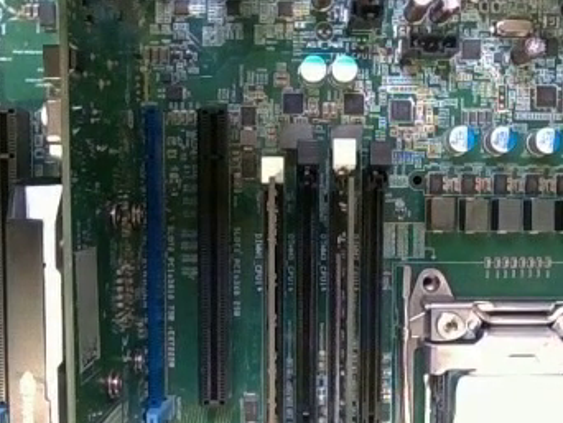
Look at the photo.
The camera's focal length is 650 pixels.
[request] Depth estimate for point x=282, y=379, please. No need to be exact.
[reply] 20 centimeters
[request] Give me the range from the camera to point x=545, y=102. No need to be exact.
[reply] 20 centimeters
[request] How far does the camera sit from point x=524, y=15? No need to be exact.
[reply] 20 centimeters
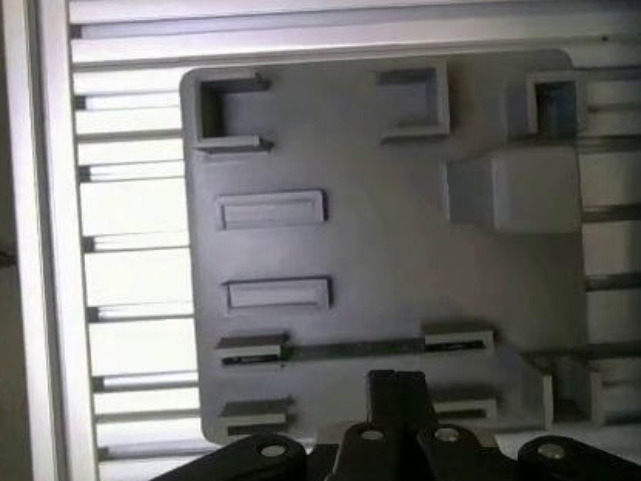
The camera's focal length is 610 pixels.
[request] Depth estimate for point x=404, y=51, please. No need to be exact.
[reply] 33 centimeters
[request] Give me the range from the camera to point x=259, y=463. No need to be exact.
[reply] 10 centimeters
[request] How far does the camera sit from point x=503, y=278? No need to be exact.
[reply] 33 centimeters
